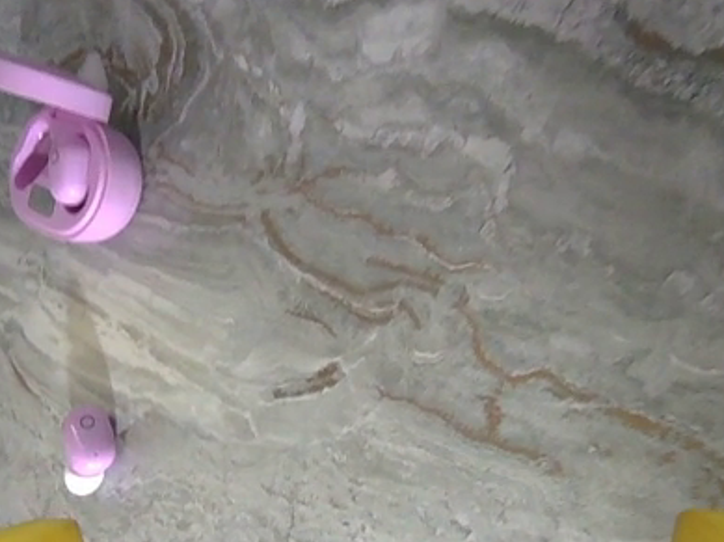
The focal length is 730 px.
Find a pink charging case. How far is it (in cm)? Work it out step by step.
Location: (77, 170)
Edge pixels: (10, 57), (107, 238)
Apparent size = √((107 - 10)² + (238 - 57)²) = 205 px
Physical size ≈ 6.0 cm
Depth = focal length × physical size / apparent size = 730 × 6.0 / 205 = 21.4 cm
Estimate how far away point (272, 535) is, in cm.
19.1
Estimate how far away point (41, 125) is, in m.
0.246
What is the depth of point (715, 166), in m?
0.137
